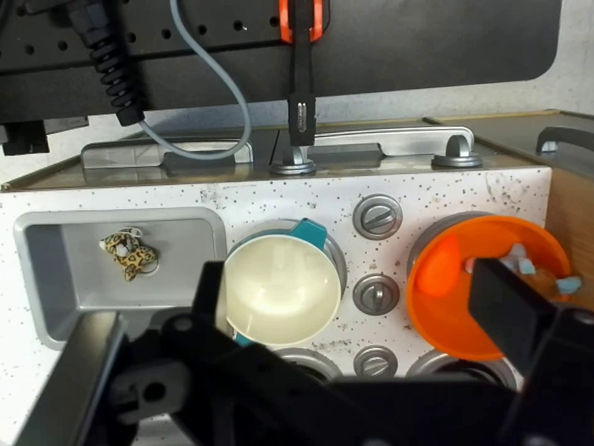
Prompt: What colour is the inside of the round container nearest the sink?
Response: Cream or off-white

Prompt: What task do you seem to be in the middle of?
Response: I seem to be moving or sorting small items among the containers and sink of a toy kitchen.

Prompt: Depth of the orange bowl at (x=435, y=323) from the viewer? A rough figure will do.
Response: 481 mm.

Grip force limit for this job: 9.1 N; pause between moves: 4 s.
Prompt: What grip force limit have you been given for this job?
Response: My grip force limit for this job is 9.1 N.

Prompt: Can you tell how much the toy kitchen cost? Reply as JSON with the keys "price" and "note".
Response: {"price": null, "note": "The photo doesn't show what it cost, so I can't tell."}

